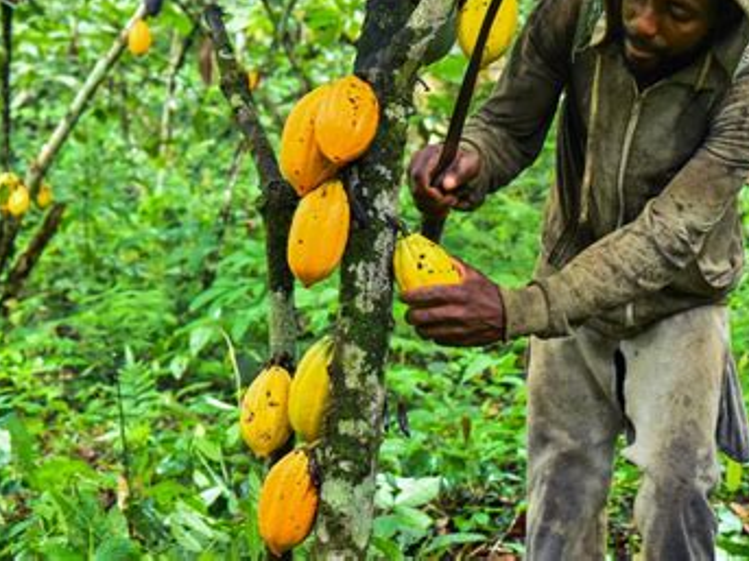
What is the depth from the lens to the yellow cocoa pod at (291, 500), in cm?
185.9
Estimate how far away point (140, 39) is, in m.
4.770
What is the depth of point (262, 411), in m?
2.029
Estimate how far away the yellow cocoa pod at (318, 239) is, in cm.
180.5
